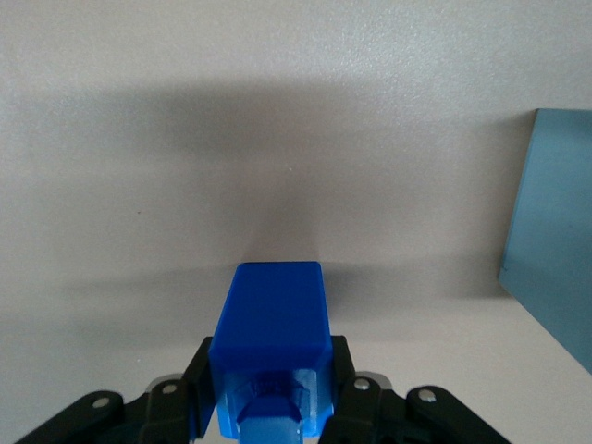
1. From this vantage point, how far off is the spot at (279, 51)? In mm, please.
160mm
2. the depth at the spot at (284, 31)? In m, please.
0.157m
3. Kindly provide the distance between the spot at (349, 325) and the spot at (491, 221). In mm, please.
96mm
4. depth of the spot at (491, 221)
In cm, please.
18.3cm
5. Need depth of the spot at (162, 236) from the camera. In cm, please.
19.2cm
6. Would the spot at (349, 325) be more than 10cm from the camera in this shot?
yep
